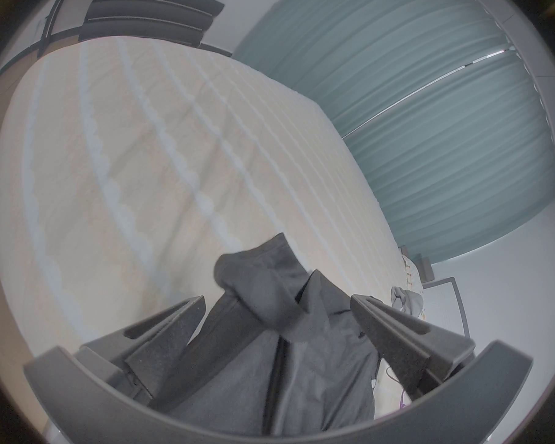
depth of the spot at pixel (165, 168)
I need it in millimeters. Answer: 133 millimeters
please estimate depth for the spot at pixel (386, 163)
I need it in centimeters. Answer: 119.6 centimeters
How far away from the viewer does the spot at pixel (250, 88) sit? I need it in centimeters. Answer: 33.3 centimeters
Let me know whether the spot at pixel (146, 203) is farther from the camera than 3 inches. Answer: yes
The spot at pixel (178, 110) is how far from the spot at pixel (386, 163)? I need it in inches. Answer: 61.4 inches
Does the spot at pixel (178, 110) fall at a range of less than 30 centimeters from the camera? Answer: yes
